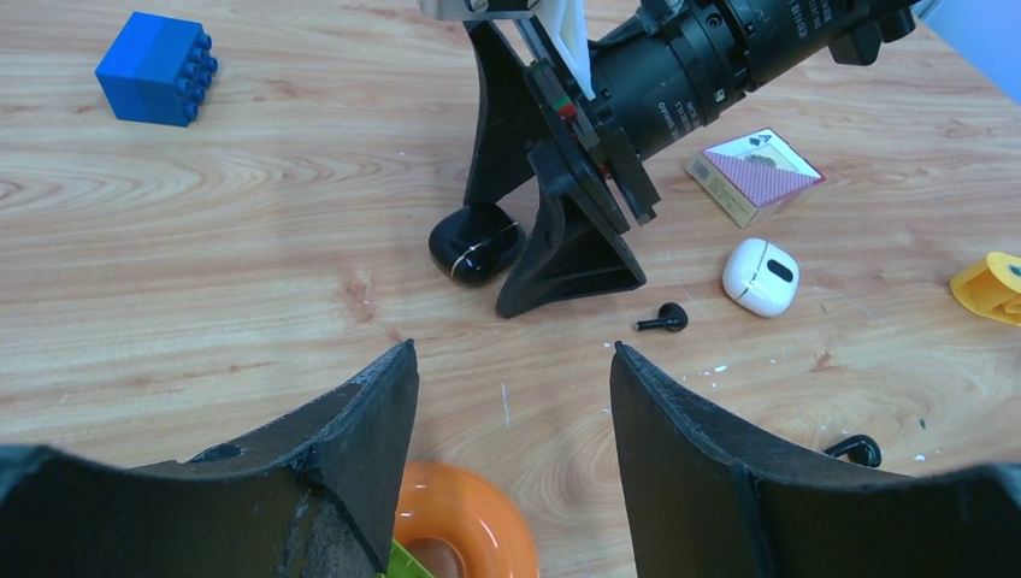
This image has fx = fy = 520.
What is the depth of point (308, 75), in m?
0.370
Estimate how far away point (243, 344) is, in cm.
25.0
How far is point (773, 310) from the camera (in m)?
0.322
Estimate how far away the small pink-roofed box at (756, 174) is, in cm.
39.6
